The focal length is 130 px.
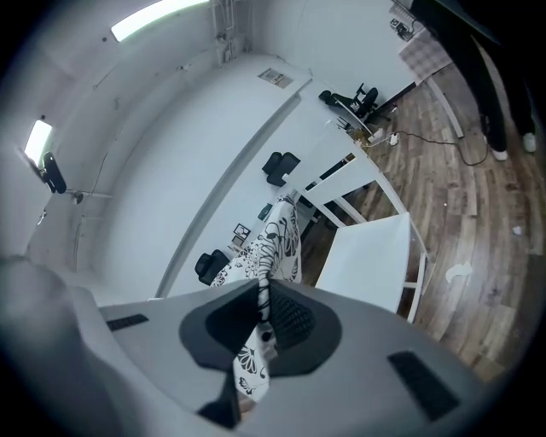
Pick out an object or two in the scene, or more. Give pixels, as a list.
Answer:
- chair seat [368,252]
- cushion [271,248]

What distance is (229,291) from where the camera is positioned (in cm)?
7.6

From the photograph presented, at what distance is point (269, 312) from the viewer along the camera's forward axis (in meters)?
0.09

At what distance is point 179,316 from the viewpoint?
0.04 m

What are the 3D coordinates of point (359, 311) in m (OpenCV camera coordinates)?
(0.045, 0.048, 0.050)

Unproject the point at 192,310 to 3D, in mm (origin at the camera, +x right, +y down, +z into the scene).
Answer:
(-41, 48, 52)

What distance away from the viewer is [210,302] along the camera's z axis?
0.202ft

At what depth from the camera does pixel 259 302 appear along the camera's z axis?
0.09 metres

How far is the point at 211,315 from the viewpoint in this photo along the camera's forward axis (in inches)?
2.07

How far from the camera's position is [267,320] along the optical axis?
0.303ft

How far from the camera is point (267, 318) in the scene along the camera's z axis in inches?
3.63
